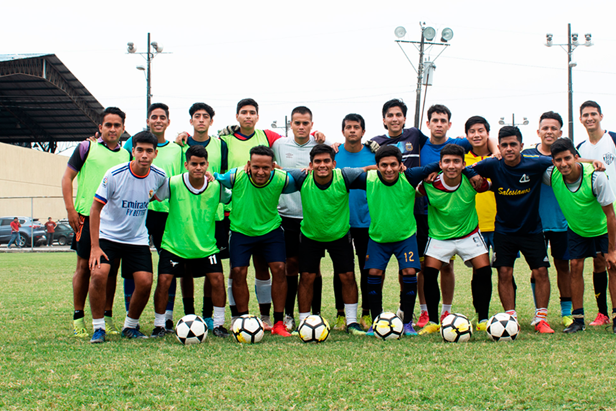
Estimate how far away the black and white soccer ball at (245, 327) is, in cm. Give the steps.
Edge pixels: (231, 328), (263, 328)
True size ≈ 26.9 cm
Size in pixels = 263 − 231 = 32 px
Focal length ≈ 570 px
Depth = focal length × true size / size in pixels = 570 × 26.9 / 32 = 479.2 cm
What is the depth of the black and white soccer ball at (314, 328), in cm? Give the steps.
Edge pixels: (298, 328), (330, 328)
True size ≈ 27.0 cm
Size in pixels = 330 − 298 = 32 px
Depth = focal length × true size / size in pixels = 570 × 27.0 / 32 = 480.9 cm
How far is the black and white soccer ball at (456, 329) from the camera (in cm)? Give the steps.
Edge pixels: (440, 328), (472, 328)
True size ≈ 26.5 cm
Size in pixels = 472 − 440 = 32 px
Depth = focal length × true size / size in pixels = 570 × 26.5 / 32 = 472.0 cm
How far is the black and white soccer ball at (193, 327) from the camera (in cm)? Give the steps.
Edge pixels: (175, 329), (207, 329)
True size ≈ 27.1 cm
Size in pixels = 207 − 175 = 32 px
Depth = focal length × true size / size in pixels = 570 × 27.1 / 32 = 482.7 cm
